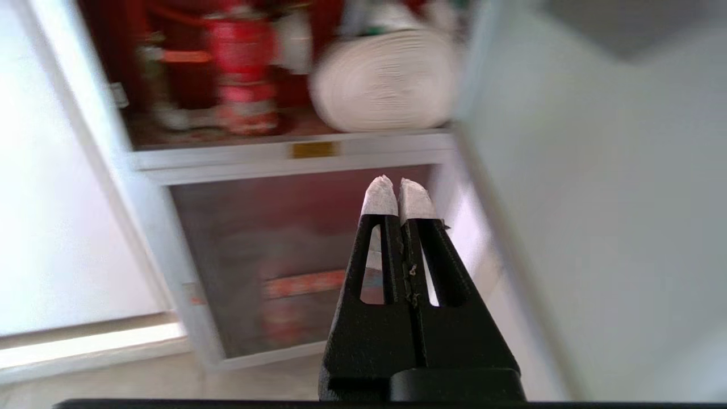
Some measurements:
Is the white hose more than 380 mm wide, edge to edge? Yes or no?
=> no
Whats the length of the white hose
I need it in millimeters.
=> About 269 mm.
